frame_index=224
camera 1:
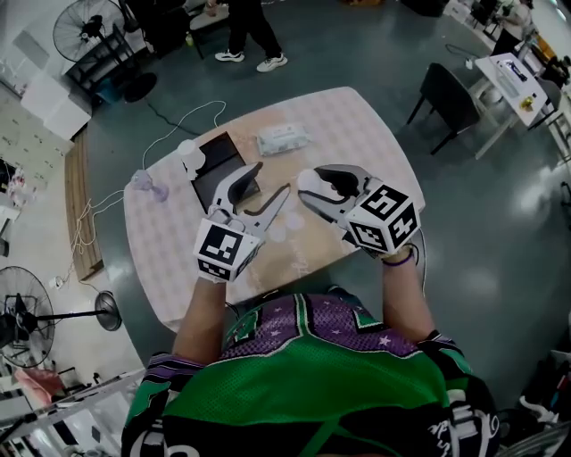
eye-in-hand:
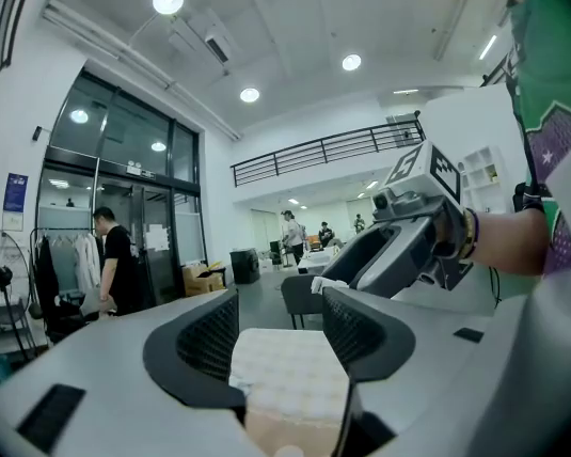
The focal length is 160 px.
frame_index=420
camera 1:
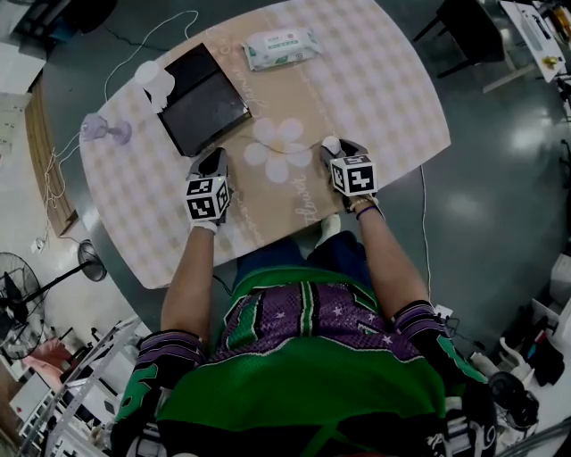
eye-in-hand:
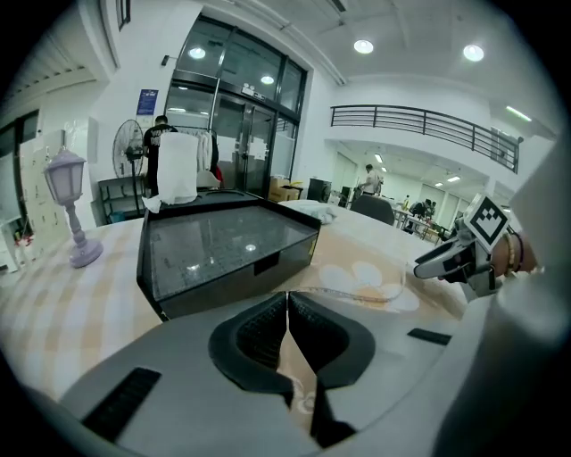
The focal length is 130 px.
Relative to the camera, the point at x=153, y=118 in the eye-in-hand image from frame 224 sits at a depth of two hundred sixty-six centimetres.
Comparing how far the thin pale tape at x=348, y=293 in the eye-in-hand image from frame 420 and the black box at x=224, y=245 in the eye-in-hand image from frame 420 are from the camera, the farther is the thin pale tape.
